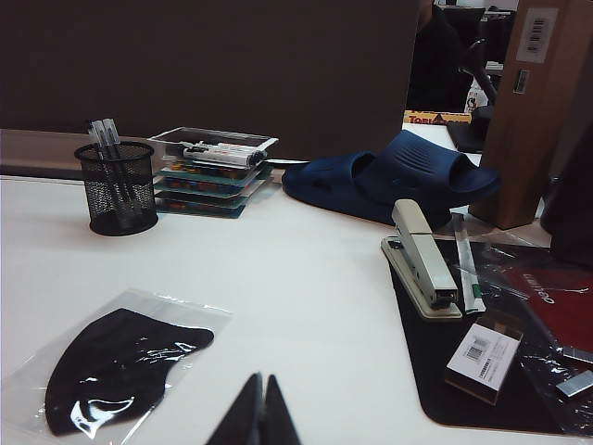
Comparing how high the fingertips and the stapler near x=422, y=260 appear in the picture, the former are lower.
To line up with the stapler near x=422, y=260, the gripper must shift right.
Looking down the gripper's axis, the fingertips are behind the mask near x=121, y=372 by 15.0 cm.
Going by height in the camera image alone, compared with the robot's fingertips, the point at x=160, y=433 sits lower.
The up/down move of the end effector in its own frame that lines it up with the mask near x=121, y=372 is 18.5 cm down.
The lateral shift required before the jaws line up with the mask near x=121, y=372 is 13.1 cm left.
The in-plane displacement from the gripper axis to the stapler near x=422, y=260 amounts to 12.1 cm right and 16.6 cm down.
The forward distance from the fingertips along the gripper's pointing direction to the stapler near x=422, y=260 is 27.1 cm.
